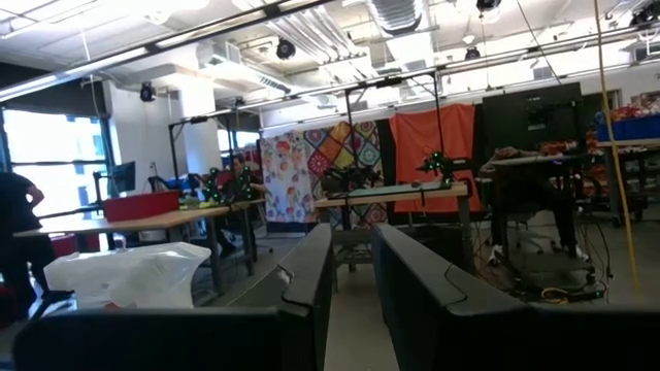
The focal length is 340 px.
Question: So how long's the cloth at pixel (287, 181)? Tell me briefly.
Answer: Roughly 1.37 meters.

